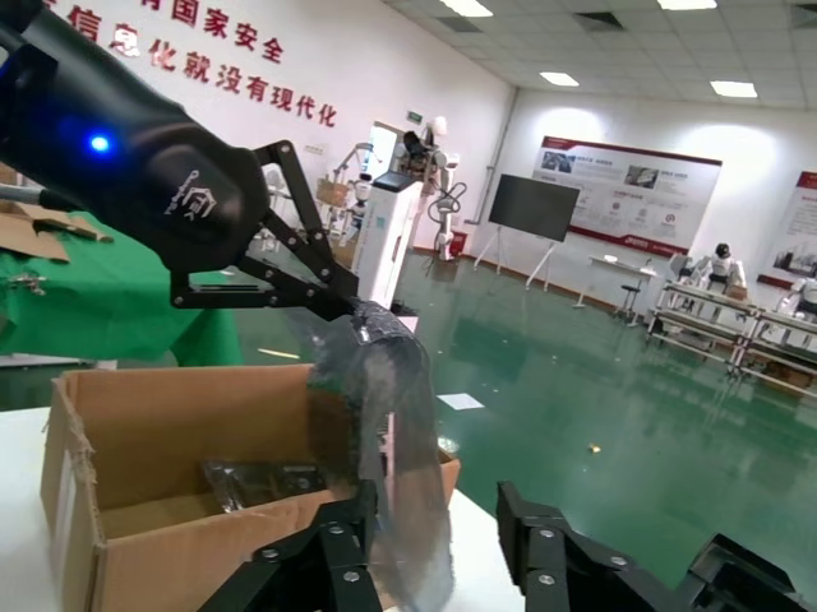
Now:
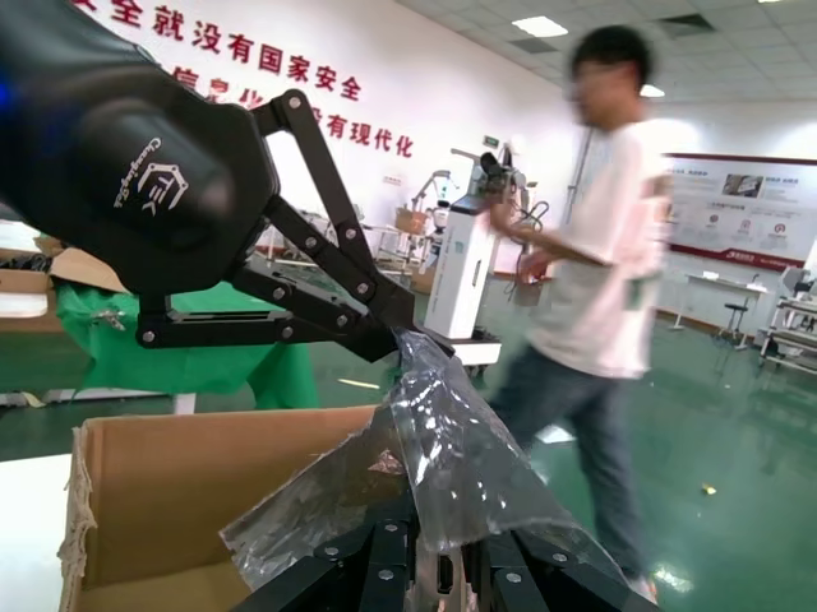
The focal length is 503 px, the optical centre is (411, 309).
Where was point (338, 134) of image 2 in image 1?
[259, 97]
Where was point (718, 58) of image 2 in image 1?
[625, 56]
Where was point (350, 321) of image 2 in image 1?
[316, 294]
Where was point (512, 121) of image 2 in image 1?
[435, 99]
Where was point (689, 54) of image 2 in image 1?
[601, 49]
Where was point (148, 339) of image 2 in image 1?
[177, 302]
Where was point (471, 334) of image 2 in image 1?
[390, 307]
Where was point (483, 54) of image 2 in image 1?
[410, 28]
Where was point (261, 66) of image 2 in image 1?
[174, 16]
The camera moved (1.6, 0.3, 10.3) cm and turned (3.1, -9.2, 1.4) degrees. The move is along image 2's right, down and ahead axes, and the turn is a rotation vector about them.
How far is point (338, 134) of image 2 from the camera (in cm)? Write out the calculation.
Same point in image 1: (259, 97)
Lens distortion: small
Corrected for the turn = (259, 97) rotated by (-3.1, 9.2, -1.4) degrees = (341, 138)
Parallax in y = 138 - 134 = 4 px, too small to triangulate
Depth ≈ 579.1 cm
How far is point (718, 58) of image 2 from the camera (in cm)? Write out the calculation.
Same point in image 1: (625, 56)
Lens distortion: small
Corrected for the turn = (625, 56) rotated by (-3.1, 9.2, -1.4) degrees = (714, 63)
Parallax in y = 63 - 58 = 5 px, too small to triangulate
Depth ≈ 527.5 cm
